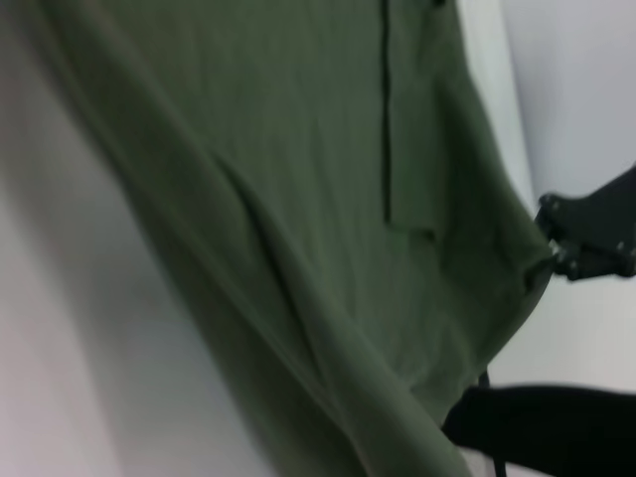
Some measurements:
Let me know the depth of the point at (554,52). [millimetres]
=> 816 millimetres.
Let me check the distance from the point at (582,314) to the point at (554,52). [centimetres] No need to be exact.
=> 37 centimetres.
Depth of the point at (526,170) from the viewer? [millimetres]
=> 843 millimetres.
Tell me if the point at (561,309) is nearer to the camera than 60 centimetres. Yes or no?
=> No.
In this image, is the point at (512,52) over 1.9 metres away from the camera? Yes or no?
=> No.
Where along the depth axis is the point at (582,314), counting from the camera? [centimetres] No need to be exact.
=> 89 centimetres.
